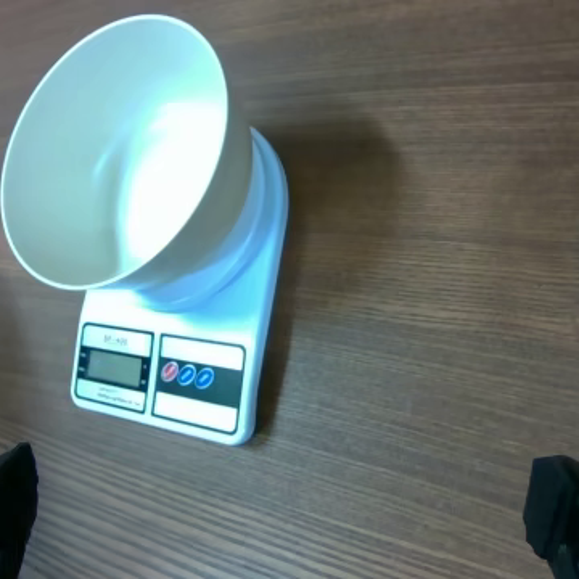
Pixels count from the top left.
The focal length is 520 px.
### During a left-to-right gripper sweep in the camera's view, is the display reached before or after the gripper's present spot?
before

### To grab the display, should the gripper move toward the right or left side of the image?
left

